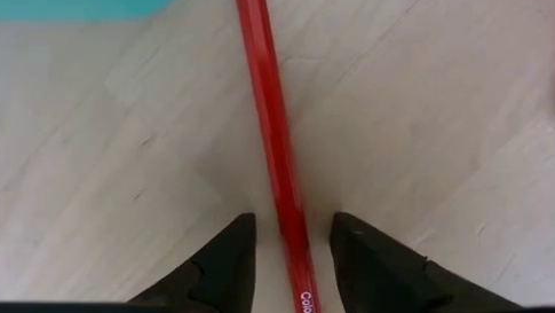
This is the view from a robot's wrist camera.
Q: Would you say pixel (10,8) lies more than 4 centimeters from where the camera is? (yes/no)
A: Yes.
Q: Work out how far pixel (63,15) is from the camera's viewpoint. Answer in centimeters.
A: Looks like 8.9 centimeters.
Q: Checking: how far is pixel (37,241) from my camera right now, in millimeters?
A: Maybe 98 millimeters.
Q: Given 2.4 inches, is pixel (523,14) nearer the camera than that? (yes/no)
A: No.
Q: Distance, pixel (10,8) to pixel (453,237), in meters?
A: Roughly 0.133 meters in a straight line.
